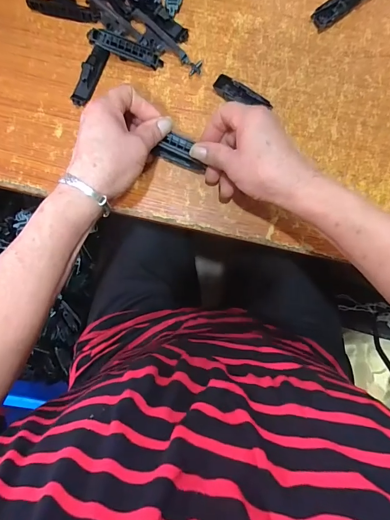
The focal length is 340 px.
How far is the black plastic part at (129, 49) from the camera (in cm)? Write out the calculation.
Edges: (87, 33), (163, 63)
Physical size ≈ 8.9 cm
Size in pixels = √((163 − 87)² + (63 − 33)²) = 82 px
Depth = focal length × physical size ÷ size in pixels = 340 × 8.9 ÷ 82 = 36.9 cm
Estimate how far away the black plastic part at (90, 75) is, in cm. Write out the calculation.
Edges: (101, 47), (75, 105)
Physical size ≈ 6.9 cm
Size in pixels = √((101 − 75)² + (105 − 47)²) = 64 px
Depth = focal length × physical size ÷ size in pixels = 340 × 6.9 ÷ 64 = 36.7 cm
